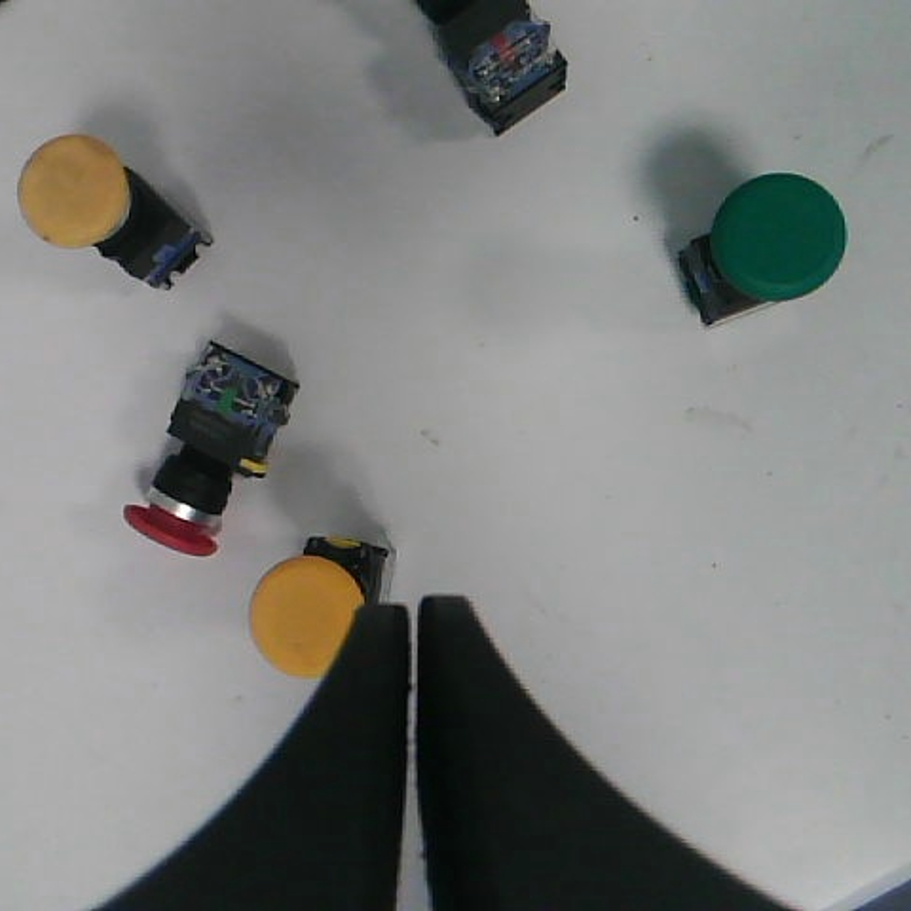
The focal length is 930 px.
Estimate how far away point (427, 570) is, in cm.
37.6
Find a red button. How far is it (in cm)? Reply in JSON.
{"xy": [186, 498], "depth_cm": 34.5}
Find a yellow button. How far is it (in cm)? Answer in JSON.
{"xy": [304, 615], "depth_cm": 30.2}
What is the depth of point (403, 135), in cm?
37.9
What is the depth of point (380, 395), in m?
0.380
